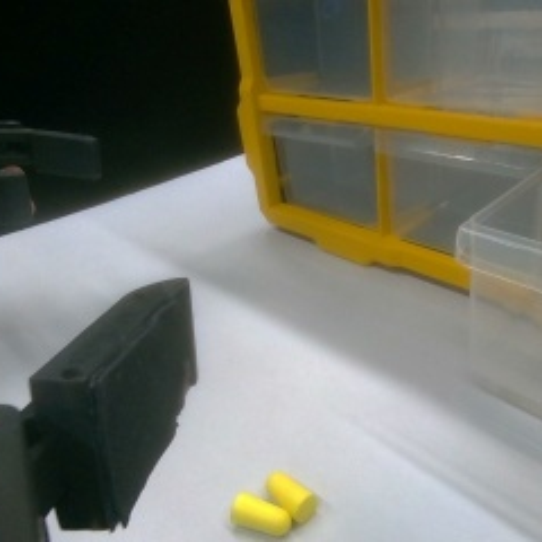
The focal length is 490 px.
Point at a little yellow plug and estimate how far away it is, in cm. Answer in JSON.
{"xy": [292, 495], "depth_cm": 20.1}
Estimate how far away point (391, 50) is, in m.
0.304
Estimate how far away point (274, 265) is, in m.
0.396
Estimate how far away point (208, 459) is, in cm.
23.5
